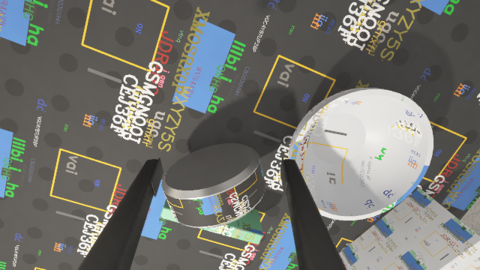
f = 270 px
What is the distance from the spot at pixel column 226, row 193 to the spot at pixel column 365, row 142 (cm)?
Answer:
Approximately 15.9 centimeters
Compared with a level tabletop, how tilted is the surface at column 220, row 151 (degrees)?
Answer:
Approximately 90°
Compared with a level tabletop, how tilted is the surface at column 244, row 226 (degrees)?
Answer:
Approximately 89°
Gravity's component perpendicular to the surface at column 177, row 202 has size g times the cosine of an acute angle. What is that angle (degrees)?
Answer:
Approximately 37°
